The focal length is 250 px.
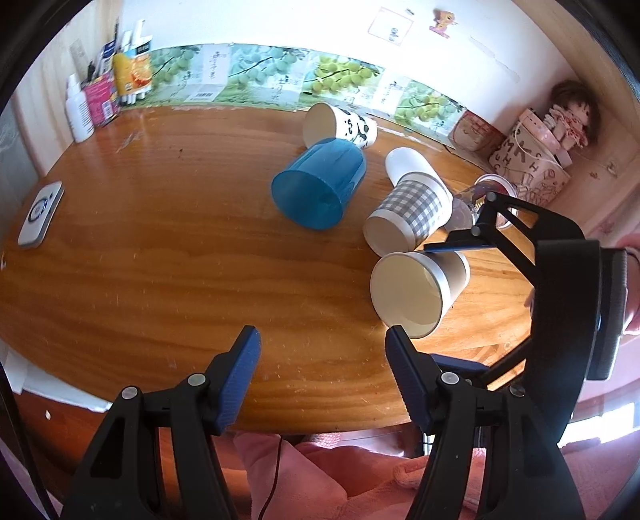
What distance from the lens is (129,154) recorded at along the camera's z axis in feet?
0.774

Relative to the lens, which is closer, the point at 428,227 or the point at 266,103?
the point at 428,227

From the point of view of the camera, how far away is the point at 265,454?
0.378m

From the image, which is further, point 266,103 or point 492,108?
point 492,108

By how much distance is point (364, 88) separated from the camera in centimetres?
40.7

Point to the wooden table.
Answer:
(140,260)

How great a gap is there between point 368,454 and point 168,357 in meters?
0.442

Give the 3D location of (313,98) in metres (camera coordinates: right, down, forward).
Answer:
(-0.016, -0.337, 0.408)

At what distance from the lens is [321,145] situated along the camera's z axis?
22.9 centimetres

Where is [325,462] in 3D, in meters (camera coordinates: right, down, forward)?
(0.011, 0.442, 0.431)

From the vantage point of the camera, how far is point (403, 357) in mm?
93

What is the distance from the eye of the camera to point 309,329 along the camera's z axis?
0.632ft

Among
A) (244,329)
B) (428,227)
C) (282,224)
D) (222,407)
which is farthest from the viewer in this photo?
(282,224)

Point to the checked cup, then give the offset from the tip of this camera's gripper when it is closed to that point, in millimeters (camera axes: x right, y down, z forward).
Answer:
[408,216], offset (79, -80, 77)

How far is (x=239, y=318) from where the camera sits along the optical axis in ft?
0.598

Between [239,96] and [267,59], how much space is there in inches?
3.88

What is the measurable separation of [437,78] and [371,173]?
32.5cm

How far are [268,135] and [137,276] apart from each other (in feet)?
0.835

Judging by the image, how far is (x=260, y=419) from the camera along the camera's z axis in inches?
5.86
